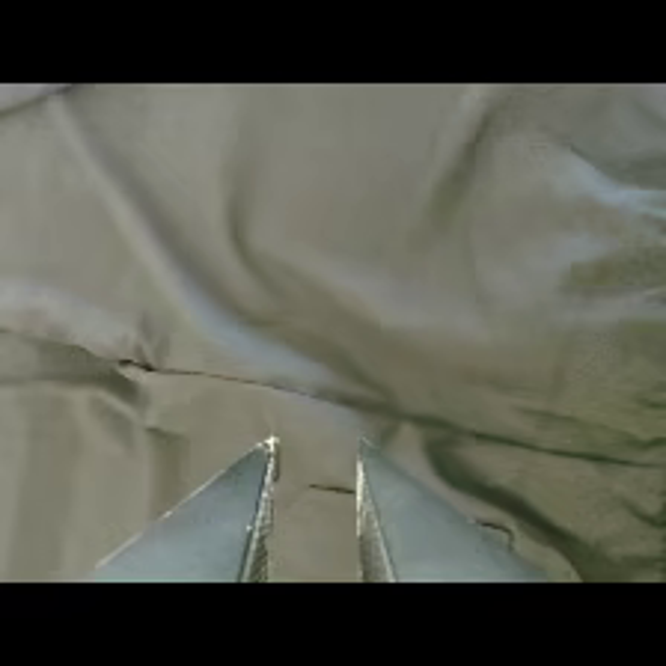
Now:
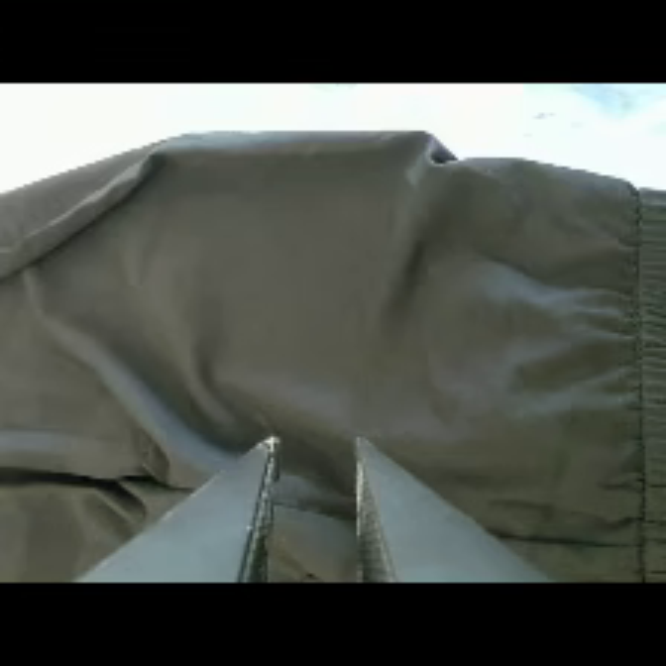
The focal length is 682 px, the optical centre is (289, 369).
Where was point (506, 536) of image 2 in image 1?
[520, 445]
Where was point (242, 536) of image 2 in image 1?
on the gripper
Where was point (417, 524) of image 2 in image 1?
on the gripper
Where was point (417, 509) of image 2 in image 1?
on the gripper
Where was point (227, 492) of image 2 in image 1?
on the gripper
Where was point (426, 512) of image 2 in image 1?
on the gripper
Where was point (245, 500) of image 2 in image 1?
on the gripper
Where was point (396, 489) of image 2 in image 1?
on the gripper
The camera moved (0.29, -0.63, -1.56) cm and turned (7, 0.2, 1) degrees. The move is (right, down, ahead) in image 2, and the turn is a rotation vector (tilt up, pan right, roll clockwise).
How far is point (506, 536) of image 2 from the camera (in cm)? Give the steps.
In image 1: (520, 445)
Lens distortion: small
With the camera's turn undone = (520, 445) rotated by (-7, -0.2, -1) degrees = (524, 527)
Parallax in x = 524 − 506 = 18 px
Pixels from centre = 524 − 289 = 235 px
Depth = (focal length × move right − pixels from centre × move ahead) / parallax = (682 × 0.29 − 235 × (-1.56)) / 18 = (197.78 − (-366.6)) / 18 = 564.38 / 18 = 31.4 cm
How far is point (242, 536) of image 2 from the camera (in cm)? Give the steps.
In image 1: it moves with the camera, so can't triangulate
Estimated depth ≈ 12.3 cm
